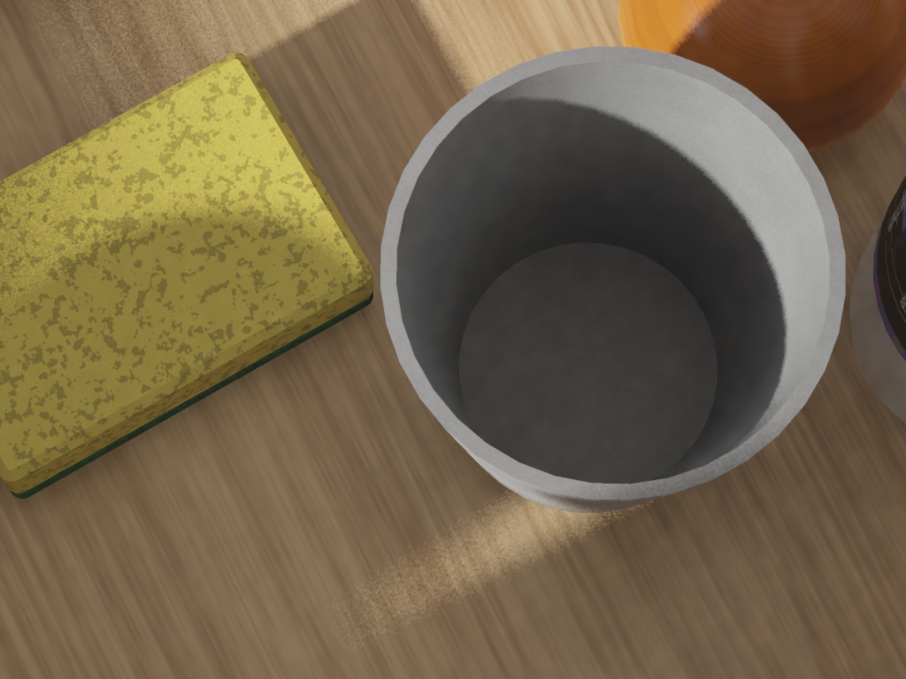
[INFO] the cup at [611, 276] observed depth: 0.759 metres.
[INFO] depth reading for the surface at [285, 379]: 0.758 metres.
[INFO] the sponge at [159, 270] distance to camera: 0.737 metres.
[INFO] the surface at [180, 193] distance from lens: 0.741 metres.
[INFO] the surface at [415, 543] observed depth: 0.751 metres.
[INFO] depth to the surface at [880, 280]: 0.714 metres.
